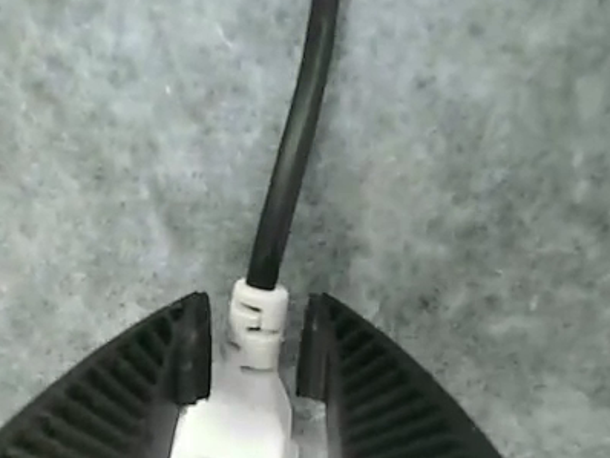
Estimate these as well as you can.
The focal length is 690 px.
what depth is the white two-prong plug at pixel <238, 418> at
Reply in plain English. Measured from the camera, the white two-prong plug at pixel <238, 418> is 0.127 m away.
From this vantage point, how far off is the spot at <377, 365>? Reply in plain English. The distance between the camera and the spot at <377, 365> comes out to 0.108 m.
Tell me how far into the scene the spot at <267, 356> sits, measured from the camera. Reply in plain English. Looking through the camera, the spot at <267, 356> is about 0.122 m away.
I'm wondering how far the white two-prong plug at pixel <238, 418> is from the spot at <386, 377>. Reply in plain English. Between the spot at <386, 377> and the white two-prong plug at pixel <238, 418>, the distance is 0.035 m.
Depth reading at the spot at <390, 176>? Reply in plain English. The distance from the camera to the spot at <390, 176> is 0.126 m.
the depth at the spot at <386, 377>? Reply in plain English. Judging by eye, the spot at <386, 377> is 0.106 m from the camera.
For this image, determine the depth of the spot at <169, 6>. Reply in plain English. The estimated depth of the spot at <169, 6> from the camera is 0.115 m.
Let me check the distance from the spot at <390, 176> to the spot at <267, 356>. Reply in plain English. The spot at <390, 176> and the spot at <267, 356> sit about 0.039 m from each other.
